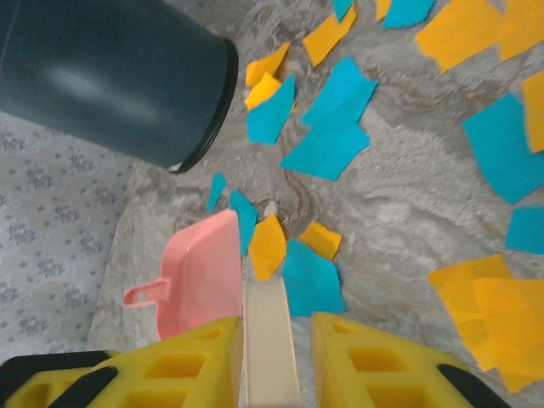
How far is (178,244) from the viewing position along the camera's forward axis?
0.42m

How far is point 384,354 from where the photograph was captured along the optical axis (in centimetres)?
7.1

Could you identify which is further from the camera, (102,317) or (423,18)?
(102,317)

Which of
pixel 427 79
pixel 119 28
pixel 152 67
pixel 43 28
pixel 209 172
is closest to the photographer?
pixel 427 79

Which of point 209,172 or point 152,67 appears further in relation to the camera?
point 209,172

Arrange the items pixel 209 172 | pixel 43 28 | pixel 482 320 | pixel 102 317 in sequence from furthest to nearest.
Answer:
pixel 102 317 → pixel 209 172 → pixel 43 28 → pixel 482 320

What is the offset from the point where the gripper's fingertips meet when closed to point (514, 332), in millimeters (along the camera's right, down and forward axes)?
(118, 28, 68)

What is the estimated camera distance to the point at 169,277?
1.367 ft

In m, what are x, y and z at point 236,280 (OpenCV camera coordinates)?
(-0.038, 0.080, 0.345)

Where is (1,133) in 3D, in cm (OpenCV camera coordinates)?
(-53.0, -13.9, 64.0)

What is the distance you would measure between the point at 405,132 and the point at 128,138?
35.7cm

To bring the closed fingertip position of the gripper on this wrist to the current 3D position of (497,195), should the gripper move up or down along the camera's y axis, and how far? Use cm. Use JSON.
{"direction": "up", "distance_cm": 4.1}

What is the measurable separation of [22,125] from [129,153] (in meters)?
0.35

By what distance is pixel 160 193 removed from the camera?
57.9 cm

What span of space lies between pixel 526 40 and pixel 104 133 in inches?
17.32

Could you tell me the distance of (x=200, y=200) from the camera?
0.46m

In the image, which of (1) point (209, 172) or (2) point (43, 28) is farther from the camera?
(1) point (209, 172)

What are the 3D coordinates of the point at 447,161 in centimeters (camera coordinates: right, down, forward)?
(11.1, -2.8, 21.0)

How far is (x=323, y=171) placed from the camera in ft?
0.96

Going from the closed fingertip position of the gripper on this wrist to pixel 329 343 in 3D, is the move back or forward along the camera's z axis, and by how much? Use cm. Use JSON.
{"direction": "back", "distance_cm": 2.2}

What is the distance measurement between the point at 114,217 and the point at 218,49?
48.7 centimetres

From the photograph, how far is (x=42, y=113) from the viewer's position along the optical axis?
0.39 m

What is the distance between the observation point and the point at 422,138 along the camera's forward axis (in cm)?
22.8

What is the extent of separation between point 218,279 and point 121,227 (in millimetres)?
430

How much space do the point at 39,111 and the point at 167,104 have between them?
14.7cm

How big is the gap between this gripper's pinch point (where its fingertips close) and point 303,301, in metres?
0.18

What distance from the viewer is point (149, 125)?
433 millimetres
